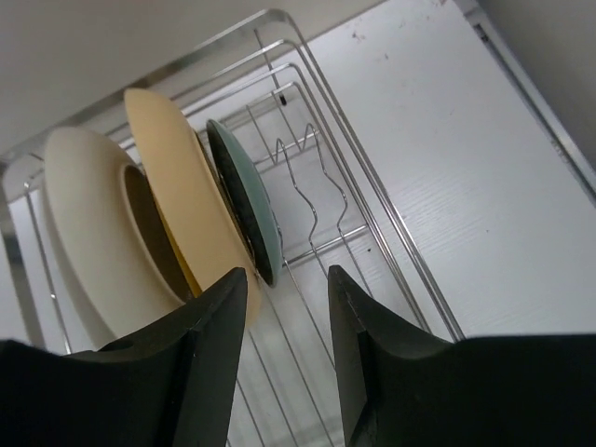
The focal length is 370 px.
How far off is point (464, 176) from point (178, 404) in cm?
36.1

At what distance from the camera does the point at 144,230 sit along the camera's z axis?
228 mm

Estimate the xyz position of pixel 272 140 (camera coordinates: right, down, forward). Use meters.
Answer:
(-0.030, -0.094, 0.402)

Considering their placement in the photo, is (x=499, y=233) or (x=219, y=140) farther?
(x=499, y=233)

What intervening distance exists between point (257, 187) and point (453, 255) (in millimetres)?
211

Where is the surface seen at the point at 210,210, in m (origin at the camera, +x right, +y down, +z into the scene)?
(-0.049, -0.008, 0.202)

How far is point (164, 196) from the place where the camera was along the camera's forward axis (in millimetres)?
196

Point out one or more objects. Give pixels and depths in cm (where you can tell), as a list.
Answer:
- rack wires (321, 199)
- cream plate (88, 224): 20.5 cm
- teal plate (244, 199): 24.4 cm
- pale yellow plate (182, 206): 19.8 cm

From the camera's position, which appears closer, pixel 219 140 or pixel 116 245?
pixel 116 245

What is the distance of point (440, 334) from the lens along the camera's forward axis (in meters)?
0.345

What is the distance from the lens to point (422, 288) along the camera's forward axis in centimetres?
35.4

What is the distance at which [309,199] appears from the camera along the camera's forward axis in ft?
1.264

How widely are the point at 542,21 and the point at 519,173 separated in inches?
6.12

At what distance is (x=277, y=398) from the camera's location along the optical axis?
0.359 metres

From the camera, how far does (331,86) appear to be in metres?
0.402

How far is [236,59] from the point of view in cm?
39.1

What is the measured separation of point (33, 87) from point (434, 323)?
0.419 meters

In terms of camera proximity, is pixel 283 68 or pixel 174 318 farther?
pixel 283 68
